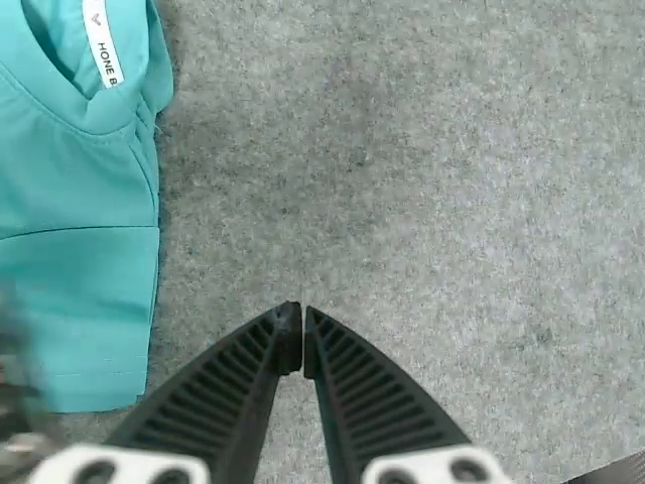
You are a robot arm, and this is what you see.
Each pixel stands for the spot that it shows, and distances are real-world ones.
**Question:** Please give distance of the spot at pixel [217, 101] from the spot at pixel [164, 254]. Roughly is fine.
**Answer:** Estimated: 4 inches.

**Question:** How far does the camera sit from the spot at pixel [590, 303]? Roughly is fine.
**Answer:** Approximately 13 inches.

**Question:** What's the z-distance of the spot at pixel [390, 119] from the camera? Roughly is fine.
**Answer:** 11 inches.

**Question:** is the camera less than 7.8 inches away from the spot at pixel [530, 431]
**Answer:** no

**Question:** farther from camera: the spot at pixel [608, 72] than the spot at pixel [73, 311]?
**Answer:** yes

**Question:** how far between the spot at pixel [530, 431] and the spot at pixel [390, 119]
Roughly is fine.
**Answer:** Around 9 inches.

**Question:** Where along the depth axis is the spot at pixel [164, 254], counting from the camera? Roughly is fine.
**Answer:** Roughly 10 inches from the viewpoint.

